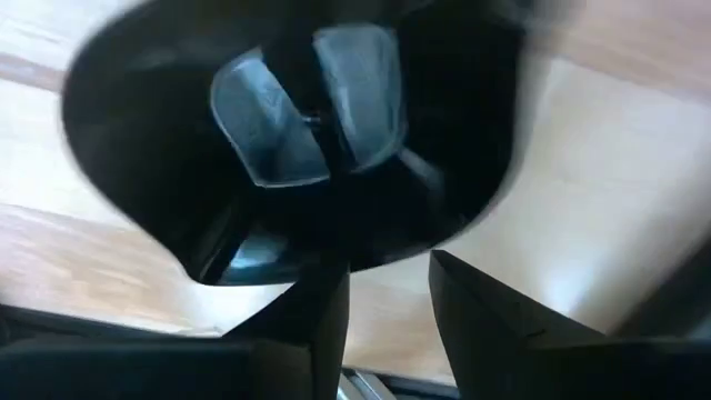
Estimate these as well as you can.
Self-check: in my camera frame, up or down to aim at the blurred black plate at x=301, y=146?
Up
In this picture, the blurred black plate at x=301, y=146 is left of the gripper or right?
Left
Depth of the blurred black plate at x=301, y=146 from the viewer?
About 4.1 inches
